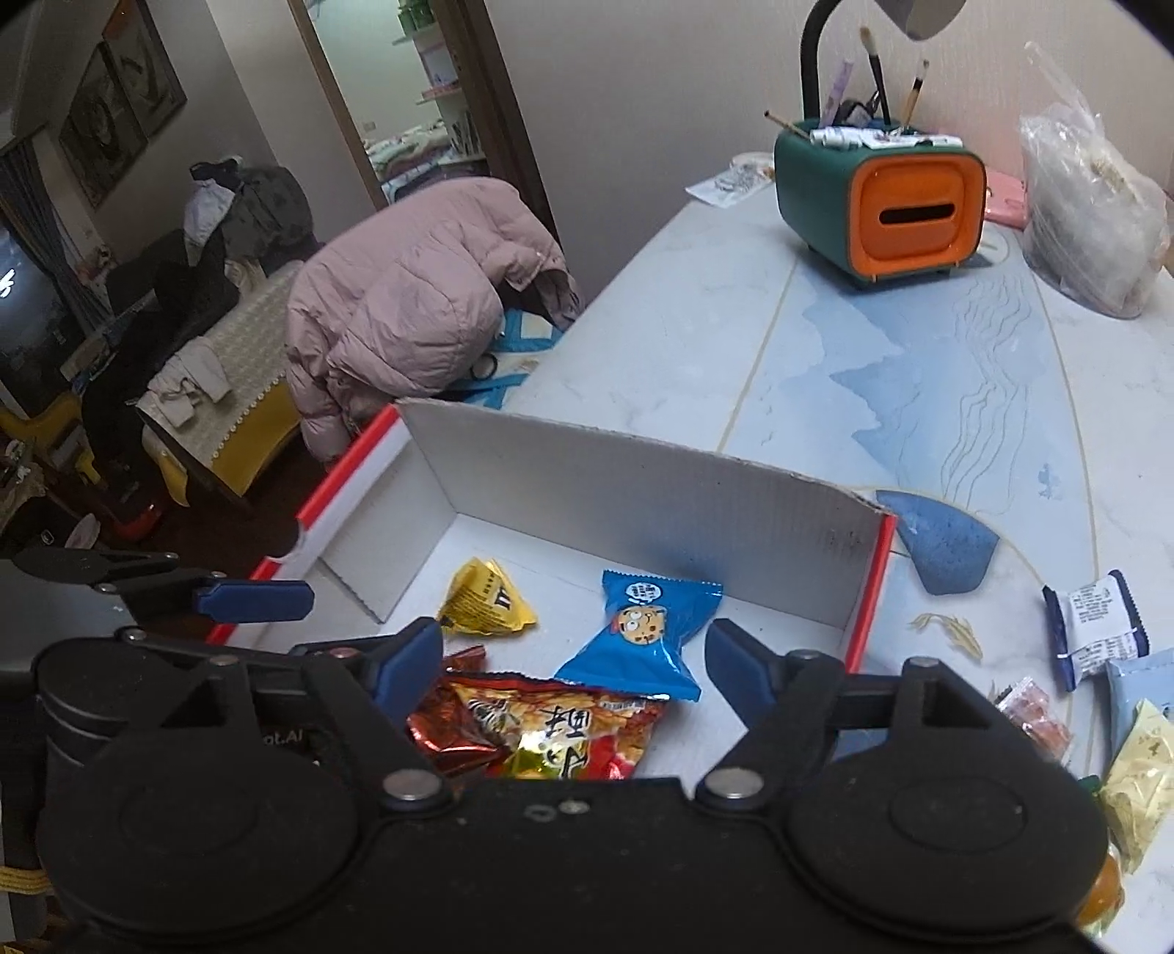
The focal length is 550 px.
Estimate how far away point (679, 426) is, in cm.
39.8
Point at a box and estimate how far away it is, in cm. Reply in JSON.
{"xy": [438, 485], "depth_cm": 36.9}
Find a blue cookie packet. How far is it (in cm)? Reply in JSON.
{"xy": [654, 614], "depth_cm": 25.7}
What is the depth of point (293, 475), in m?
1.644
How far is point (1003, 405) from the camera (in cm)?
33.1
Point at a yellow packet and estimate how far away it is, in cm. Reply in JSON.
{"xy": [483, 604], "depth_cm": 30.5}
